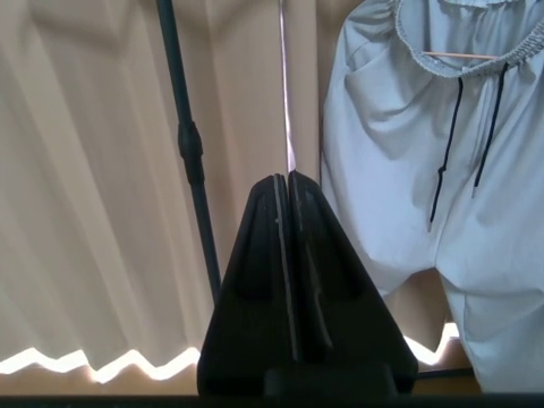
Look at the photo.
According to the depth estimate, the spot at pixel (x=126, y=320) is 1.085 m from the camera.
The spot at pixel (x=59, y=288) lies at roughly 0.988 m from the camera.
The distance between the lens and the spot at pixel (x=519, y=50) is 0.458 m.
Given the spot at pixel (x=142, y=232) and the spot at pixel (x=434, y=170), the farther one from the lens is the spot at pixel (x=142, y=232).
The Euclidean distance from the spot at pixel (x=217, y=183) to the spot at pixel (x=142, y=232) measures 0.236 m.
